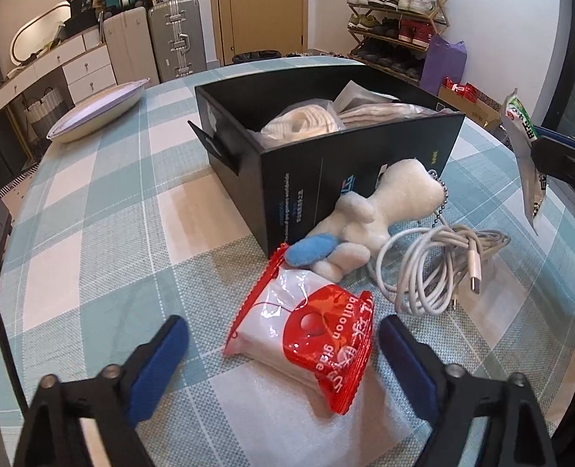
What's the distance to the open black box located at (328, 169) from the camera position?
roughly 4.8 inches
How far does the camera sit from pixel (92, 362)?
roughly 4.1 inches
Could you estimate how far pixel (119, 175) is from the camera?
roughly 8.4 inches
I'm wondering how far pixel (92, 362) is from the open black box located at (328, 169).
roughly 6.8 inches
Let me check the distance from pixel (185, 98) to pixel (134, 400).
roughly 15.8 inches
